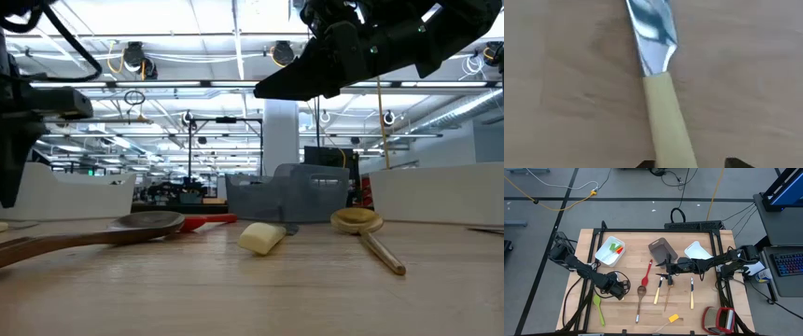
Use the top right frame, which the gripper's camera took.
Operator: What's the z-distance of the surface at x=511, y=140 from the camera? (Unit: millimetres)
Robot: ~122 millimetres
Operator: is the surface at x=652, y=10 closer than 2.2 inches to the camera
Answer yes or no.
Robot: no
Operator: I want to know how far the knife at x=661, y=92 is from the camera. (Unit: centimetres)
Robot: ~12.1 centimetres
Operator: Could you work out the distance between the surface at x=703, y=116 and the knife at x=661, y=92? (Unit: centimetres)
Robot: ~2.3 centimetres
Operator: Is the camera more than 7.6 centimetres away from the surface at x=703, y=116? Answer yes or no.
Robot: yes
